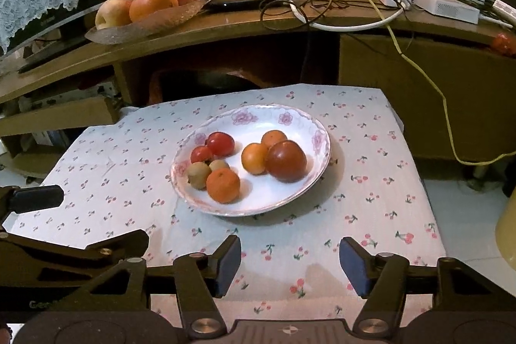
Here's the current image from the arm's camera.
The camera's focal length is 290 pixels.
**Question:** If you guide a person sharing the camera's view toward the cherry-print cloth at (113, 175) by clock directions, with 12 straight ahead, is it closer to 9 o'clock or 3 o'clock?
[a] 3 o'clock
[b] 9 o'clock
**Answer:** b

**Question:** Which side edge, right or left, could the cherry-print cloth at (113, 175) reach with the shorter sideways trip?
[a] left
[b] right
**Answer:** a

